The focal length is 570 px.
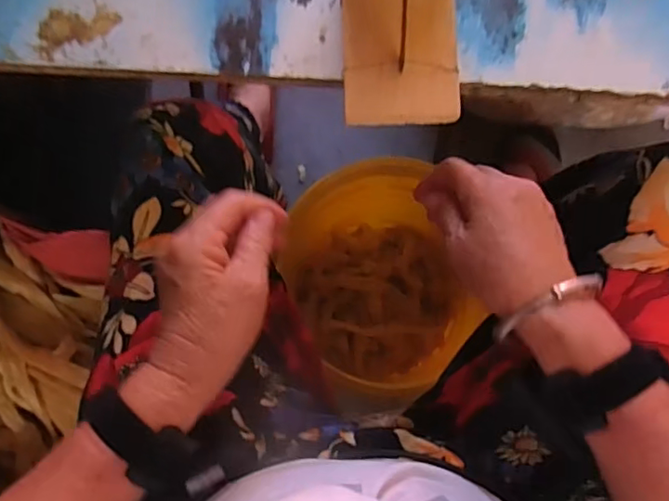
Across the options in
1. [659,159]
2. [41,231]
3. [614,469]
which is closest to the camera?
[614,469]

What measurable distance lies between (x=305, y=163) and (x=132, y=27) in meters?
0.535

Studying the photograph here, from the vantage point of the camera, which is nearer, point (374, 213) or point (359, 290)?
point (359, 290)

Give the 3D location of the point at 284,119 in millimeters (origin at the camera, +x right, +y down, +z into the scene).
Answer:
(-79, -205, 917)

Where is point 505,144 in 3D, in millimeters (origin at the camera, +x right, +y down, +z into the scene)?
(248, -152, 842)

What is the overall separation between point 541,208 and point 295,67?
185mm

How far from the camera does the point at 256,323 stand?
33.6 centimetres

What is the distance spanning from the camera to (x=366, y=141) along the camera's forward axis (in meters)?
0.928

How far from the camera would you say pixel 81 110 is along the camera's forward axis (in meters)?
0.610

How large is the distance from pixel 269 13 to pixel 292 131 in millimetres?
523

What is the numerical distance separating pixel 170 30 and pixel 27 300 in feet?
1.310

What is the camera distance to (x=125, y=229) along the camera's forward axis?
17.16 inches

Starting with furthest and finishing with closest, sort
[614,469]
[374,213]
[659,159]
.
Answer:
[374,213] → [659,159] → [614,469]

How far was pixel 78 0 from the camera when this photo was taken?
39.9cm

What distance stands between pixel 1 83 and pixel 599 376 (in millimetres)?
565

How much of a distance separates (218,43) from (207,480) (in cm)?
29.0

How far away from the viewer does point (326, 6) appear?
0.400 m

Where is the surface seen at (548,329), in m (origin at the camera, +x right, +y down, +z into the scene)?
(0.121, 0.045, 0.322)

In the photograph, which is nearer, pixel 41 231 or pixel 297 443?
pixel 297 443

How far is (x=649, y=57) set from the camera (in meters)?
0.398

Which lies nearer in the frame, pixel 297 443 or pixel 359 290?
pixel 297 443

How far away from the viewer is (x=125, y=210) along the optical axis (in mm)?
439

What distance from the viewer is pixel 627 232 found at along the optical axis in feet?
1.372
